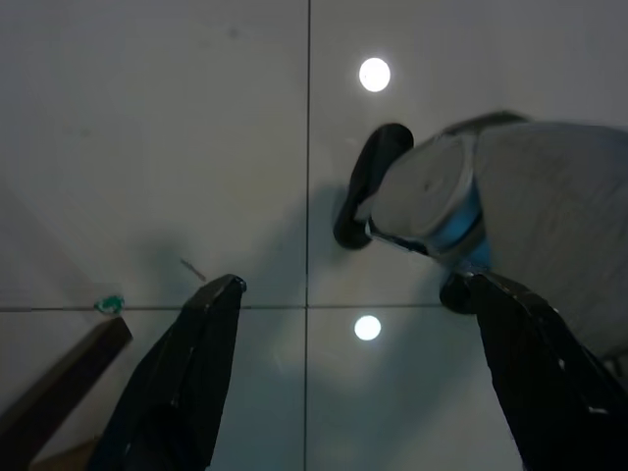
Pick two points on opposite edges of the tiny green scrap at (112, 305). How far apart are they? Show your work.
True span: about 4.1 cm
Edges: (94, 305), (124, 305)
Span in pixels = 124 - 94 = 30 px
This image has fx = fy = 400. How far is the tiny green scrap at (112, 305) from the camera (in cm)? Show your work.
Distance from the camera = focal length * true span / span in pixels = 400 * 4.1 / 30 = 54.7 cm
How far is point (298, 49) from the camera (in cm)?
54.5
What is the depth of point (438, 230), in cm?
20.8
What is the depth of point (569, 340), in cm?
7.6
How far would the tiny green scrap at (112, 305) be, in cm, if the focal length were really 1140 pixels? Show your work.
Distance from the camera = focal length * true span / span in pixels = 1140 * 4.1 / 30 = 155.8 cm
